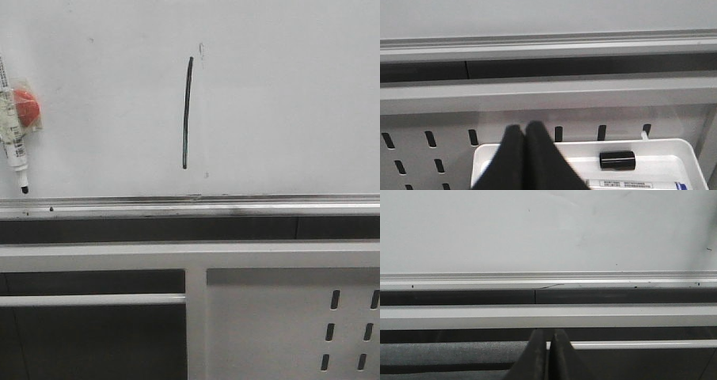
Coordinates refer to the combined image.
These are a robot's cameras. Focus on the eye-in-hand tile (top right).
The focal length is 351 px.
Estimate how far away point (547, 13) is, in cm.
23.9
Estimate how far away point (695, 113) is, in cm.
30.3
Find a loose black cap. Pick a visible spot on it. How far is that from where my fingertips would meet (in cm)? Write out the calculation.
Where the fingertips would meet: pixel (529, 149), depth ≈ 11.7 cm
Loose black cap: pixel (617, 160), depth ≈ 31.9 cm
Forward = object depth - fingertip depth = 31.9 - 11.7 = 20.2 cm
Right of the fingertips ≈ 8.1 cm
Down from the fingertips ≈ 6.4 cm
Straight-line distance = √(forward² + right² + down²) = √(20.2² + 8.1² + 6.4²) = 22.7 cm
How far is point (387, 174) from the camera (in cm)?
35.5
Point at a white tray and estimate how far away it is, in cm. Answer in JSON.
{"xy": [695, 167], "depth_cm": 30.8}
